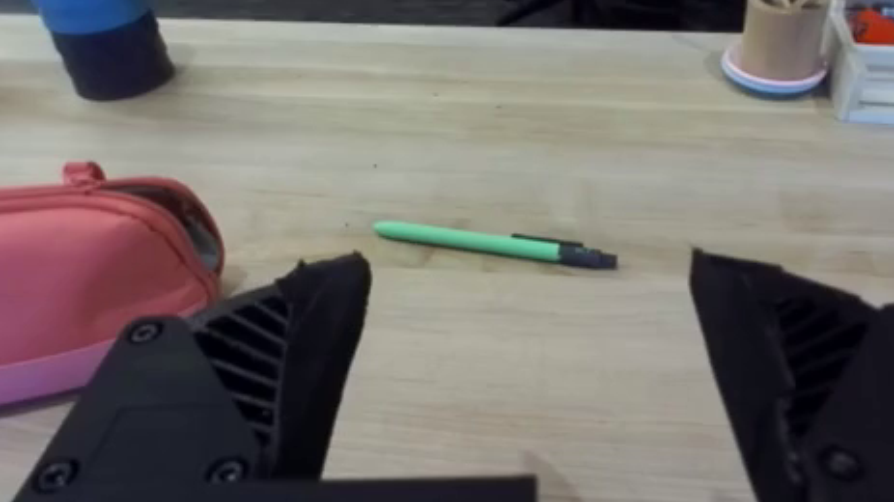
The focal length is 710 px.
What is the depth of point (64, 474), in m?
0.109
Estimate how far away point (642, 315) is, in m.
0.378
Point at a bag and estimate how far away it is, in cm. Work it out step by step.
Position in the image: (39, 265)
Edges: (30, 187), (72, 387)
Apparent span = √((72 − 30)² + (387 − 187)²) = 204 px
True span ≈ 9.5 cm
Depth = focal length × true span / apparent span = 710 × 9.5 / 204 = 33.1 cm
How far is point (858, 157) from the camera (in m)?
0.487
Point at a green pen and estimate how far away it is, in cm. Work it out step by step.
Position in the image: (570, 253)
Edges: (375, 225), (616, 260)
Apparent span = √((616 − 375)² + (260 − 225)²) = 244 px
True span ≈ 14.4 cm
Depth = focal length × true span / apparent span = 710 × 14.4 / 244 = 41.9 cm
